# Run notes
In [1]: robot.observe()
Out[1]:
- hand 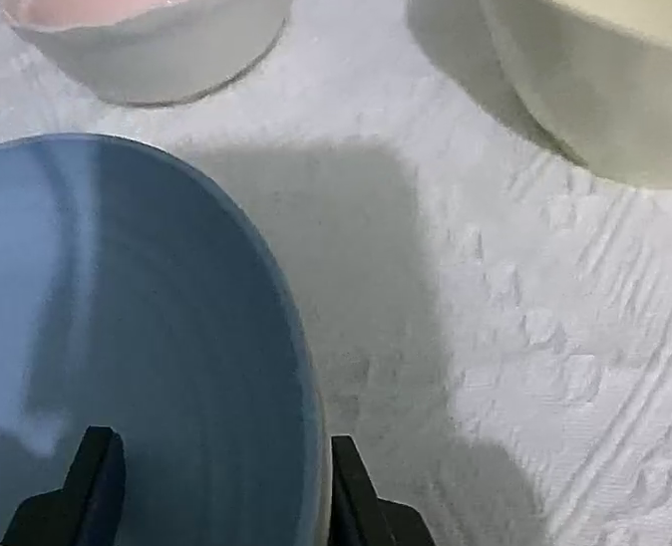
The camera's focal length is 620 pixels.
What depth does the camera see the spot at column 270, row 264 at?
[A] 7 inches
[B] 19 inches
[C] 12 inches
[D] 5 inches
D
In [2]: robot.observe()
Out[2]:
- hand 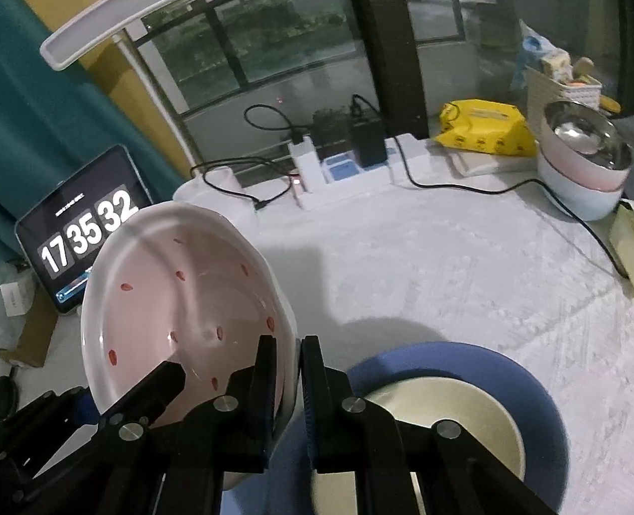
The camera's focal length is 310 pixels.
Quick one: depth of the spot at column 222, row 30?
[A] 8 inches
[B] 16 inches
B
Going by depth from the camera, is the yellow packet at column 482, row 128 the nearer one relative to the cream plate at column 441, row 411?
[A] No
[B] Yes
A
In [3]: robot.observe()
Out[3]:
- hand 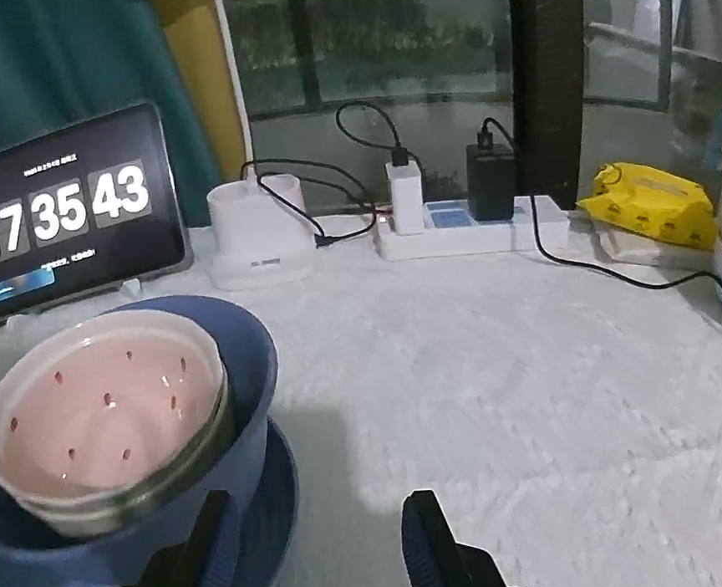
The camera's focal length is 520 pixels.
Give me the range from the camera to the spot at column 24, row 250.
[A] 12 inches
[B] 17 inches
B
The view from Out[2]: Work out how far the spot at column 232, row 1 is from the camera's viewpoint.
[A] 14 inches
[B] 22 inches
A
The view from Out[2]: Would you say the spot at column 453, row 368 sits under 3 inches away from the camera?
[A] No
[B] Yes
A
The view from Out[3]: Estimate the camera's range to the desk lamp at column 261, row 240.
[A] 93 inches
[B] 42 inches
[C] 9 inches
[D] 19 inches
D
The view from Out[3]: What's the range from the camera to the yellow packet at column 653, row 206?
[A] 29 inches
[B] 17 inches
B
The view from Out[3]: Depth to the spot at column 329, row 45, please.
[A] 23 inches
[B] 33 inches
A
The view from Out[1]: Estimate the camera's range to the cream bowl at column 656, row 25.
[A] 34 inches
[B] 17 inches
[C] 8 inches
C
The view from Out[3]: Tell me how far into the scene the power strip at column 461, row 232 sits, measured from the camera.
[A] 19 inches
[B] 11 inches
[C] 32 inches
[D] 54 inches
A
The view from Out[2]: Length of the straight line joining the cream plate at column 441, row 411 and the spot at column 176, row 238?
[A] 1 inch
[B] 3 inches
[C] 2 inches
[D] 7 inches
D
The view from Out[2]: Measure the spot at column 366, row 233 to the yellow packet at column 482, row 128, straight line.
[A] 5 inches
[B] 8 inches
B
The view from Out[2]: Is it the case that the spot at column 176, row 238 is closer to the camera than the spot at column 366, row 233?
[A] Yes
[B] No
A
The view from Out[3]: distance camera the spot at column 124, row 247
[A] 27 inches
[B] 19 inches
B
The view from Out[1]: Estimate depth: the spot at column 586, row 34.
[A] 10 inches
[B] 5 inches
B
